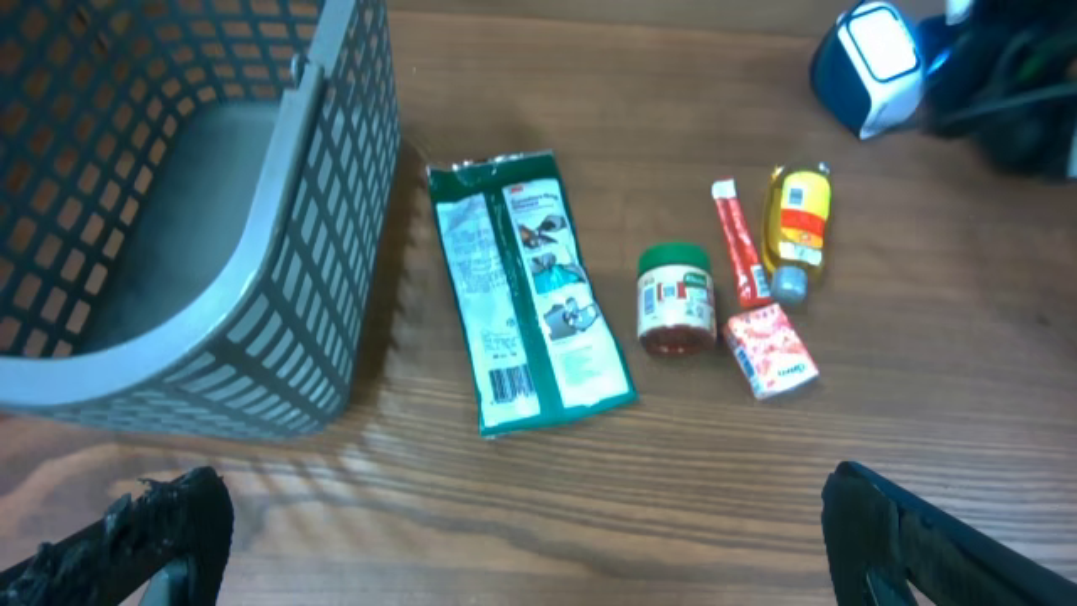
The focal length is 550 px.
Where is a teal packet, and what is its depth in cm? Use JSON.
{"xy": [547, 359], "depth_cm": 48.4}
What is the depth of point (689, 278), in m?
0.466
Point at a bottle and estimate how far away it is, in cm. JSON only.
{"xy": [798, 194], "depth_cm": 53.9}
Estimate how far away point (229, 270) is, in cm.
20.9
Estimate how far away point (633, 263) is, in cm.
55.0
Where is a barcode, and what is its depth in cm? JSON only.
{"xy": [510, 379], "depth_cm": 47.5}
